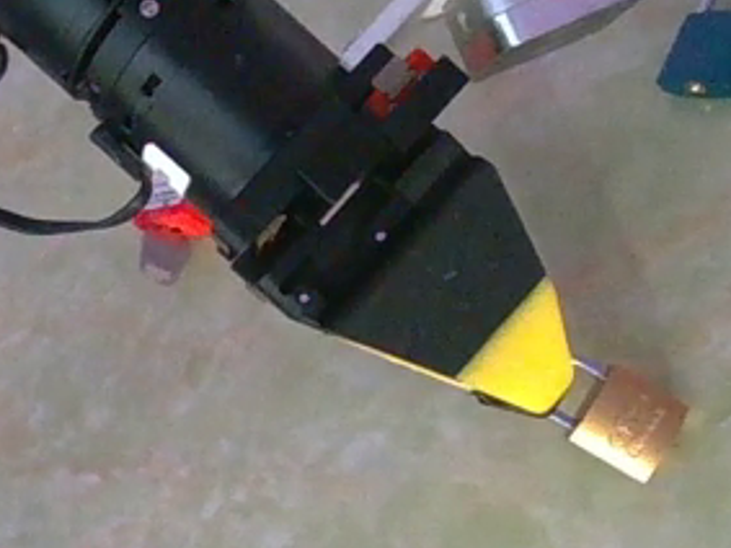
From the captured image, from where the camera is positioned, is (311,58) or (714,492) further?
(714,492)

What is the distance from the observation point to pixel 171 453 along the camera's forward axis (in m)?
0.415

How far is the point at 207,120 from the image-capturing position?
0.250 m

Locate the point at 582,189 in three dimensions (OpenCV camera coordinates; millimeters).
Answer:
(71, -27, 348)

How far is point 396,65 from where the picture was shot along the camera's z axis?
0.241 meters

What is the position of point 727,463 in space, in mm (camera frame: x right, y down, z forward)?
(97, 52, 282)

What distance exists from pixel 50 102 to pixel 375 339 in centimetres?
42.6

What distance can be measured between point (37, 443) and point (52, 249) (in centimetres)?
11.7

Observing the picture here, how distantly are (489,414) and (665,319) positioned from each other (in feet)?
0.202

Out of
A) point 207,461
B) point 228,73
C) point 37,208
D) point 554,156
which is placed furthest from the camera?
point 37,208

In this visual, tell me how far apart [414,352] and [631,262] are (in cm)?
10.1

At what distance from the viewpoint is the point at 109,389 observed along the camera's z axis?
458 mm

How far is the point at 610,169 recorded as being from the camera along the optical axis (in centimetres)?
34.6

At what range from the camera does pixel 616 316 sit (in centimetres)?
32.1

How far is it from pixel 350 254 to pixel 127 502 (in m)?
0.211

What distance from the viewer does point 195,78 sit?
0.818 feet

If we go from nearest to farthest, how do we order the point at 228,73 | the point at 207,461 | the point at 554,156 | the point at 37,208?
the point at 228,73 → the point at 554,156 → the point at 207,461 → the point at 37,208

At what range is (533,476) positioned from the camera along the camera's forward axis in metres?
0.313

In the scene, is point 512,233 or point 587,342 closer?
point 512,233

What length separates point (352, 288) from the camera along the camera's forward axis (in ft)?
0.850

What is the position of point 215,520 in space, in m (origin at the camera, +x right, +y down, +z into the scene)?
(-0.058, 0.096, 0.383)

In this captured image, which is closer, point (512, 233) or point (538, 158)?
point (512, 233)

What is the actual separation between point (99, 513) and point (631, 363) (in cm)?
24.0
